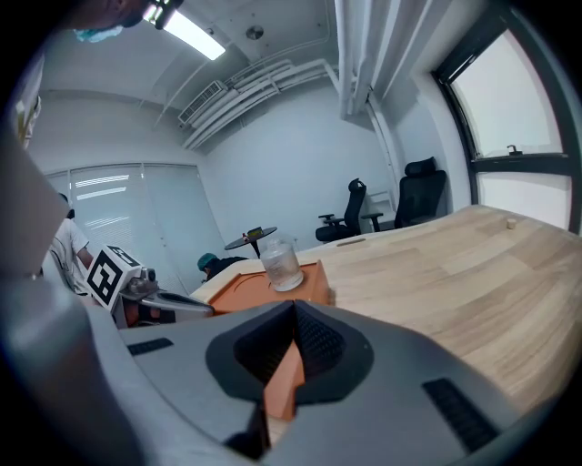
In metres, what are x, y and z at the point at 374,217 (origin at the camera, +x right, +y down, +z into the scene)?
(0.786, -0.147, 1.220)

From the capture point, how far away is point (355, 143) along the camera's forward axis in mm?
1683

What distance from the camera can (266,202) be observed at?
2272mm

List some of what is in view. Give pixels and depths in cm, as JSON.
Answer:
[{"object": "box", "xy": [241, 291], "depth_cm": 29.6}, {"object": "jar", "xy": [282, 264], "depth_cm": 24.5}]

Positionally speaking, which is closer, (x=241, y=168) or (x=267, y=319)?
(x=267, y=319)

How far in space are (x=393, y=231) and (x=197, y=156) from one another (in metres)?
3.20

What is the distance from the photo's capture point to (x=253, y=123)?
77.52 inches

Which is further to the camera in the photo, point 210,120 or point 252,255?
point 252,255

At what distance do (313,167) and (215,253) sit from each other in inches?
86.84

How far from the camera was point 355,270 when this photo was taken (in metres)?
0.34

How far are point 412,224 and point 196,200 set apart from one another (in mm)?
2875

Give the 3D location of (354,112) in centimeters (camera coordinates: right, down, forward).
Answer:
(86.9, -170.5, 149.6)

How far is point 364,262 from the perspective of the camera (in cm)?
36.6

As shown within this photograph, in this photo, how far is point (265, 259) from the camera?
0.25m

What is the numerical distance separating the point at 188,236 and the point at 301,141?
2.30m

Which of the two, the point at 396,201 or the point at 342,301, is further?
the point at 396,201

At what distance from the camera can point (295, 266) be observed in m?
0.26

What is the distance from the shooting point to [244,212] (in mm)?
2434
